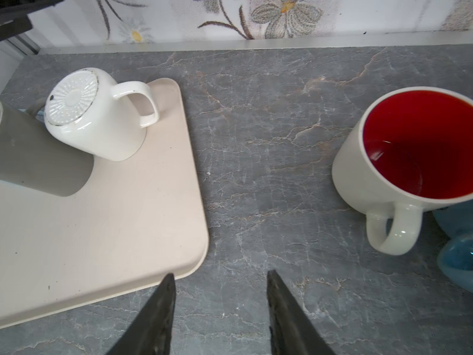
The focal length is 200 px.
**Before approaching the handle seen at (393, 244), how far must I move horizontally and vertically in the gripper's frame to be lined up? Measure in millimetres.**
Aligning the claw with the handle seen at (393, 244) in the tool frame takes 127 mm to the right and 23 mm down.

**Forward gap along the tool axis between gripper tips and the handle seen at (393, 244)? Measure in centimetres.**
It's 4.4 cm.

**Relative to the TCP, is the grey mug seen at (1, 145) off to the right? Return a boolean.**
false

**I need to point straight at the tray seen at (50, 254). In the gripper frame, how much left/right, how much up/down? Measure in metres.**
Aligning the claw with the tray seen at (50, 254) in the tool frame takes 0.228 m to the left and 0.130 m down.

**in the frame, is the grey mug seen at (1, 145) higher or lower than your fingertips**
The grey mug seen at (1, 145) is higher in the frame.

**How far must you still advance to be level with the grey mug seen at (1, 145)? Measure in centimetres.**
Still 13.5 cm.

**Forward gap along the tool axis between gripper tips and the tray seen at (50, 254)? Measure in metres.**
0.136 m.

